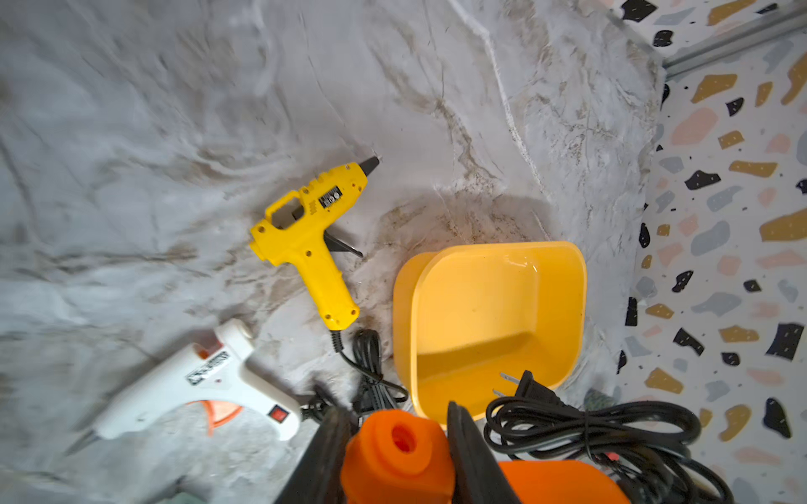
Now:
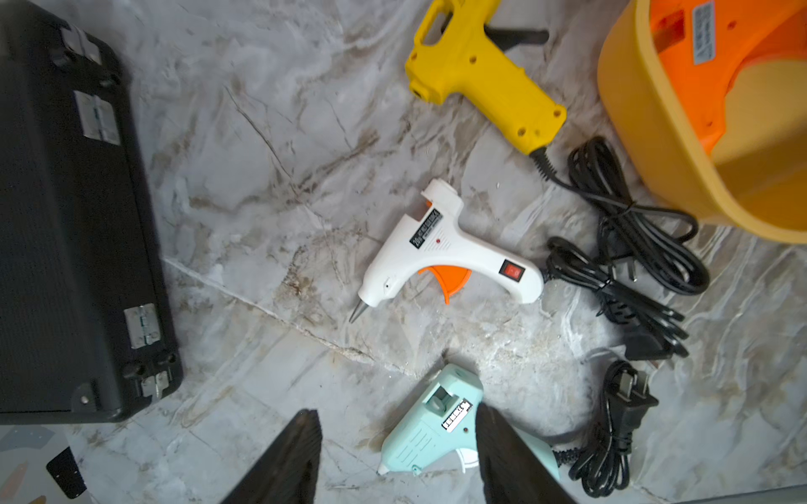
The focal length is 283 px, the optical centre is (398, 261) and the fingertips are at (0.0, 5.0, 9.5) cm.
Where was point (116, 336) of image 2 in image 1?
out of view
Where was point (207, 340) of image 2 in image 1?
out of view
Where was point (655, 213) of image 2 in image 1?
[391, 388]
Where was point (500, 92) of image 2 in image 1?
[318, 285]
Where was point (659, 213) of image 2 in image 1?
[393, 388]
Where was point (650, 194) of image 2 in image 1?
[393, 368]
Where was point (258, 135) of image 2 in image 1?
[9, 170]
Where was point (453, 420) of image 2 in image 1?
out of view
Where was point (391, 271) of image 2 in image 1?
[152, 404]
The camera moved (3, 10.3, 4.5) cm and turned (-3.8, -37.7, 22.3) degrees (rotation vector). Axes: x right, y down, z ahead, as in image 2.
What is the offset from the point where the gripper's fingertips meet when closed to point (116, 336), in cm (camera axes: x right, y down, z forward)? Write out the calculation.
Match in image 1: out of view, so can't triangulate
Estimated depth ≈ 22.7 cm
Right of the camera ≈ -22.7 cm
Down from the camera ≈ 5.5 cm
Offset = (right, down, depth) - fingertips = (-22.7, 5.5, 22.7) - (0.0, 5.0, 9.5) = (-22.7, 0.5, 13.2) cm
Would the fingertips close on that exact spot? no
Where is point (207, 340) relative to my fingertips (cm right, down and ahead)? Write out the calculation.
Match in image 1: out of view, so can't triangulate
Estimated depth ≈ 27.4 cm
Right of the camera ≈ -18.5 cm
Down from the camera ≈ 7.1 cm
Offset = (right, down, depth) - fingertips = (-18.5, 7.1, 27.4) - (0.0, 5.0, 9.5) = (-18.5, 2.1, 17.9) cm
Would the fingertips close on that exact spot? no
